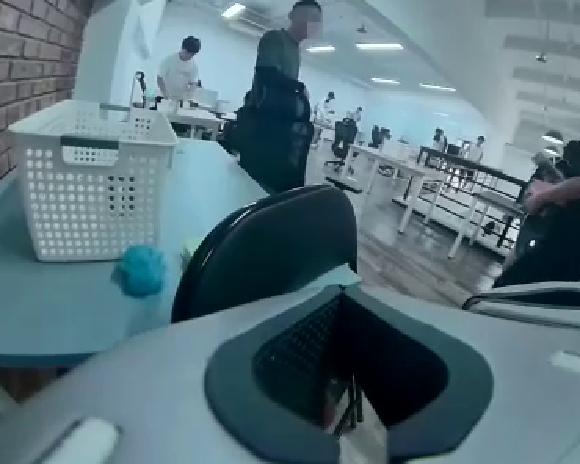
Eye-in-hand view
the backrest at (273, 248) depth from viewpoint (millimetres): 331
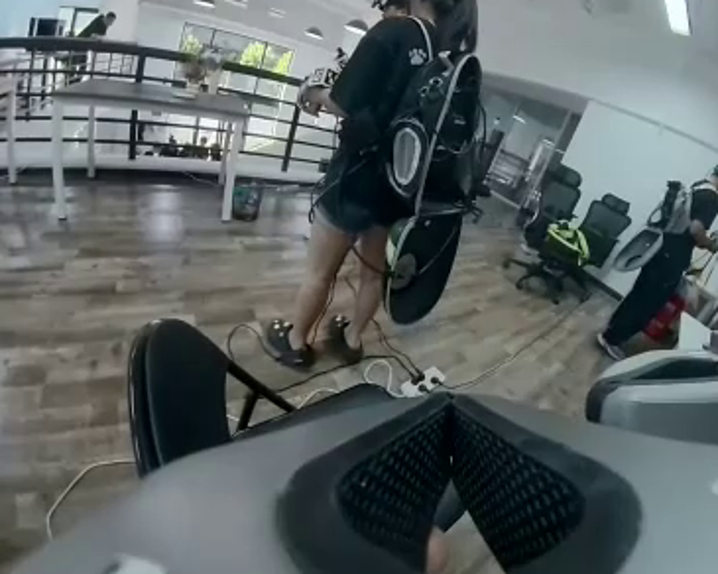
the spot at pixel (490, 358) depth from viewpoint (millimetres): 1515
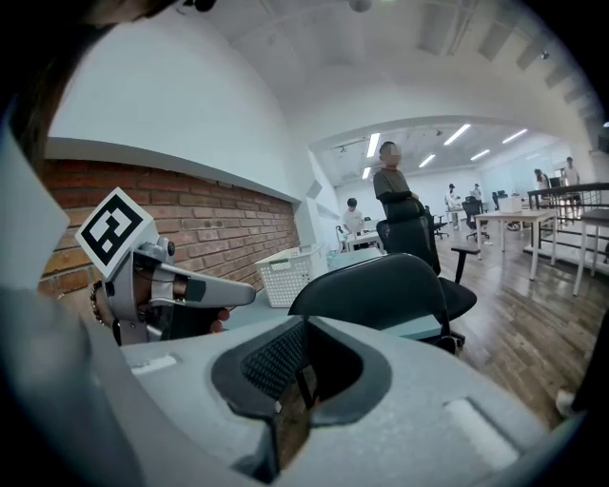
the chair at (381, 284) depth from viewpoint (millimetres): 321
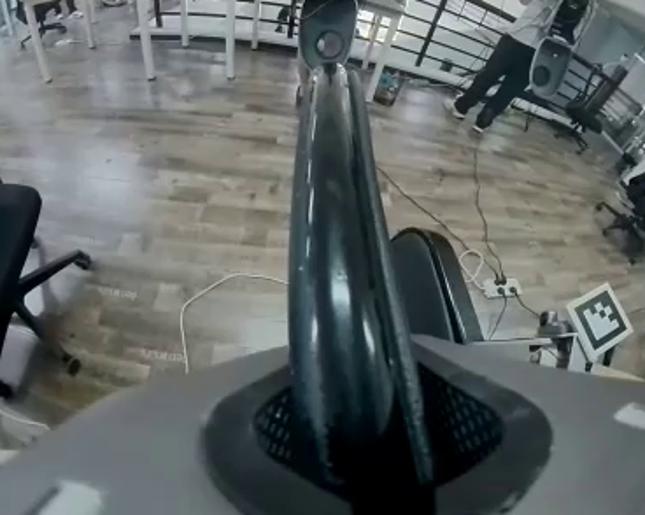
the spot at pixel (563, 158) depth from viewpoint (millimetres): 2011
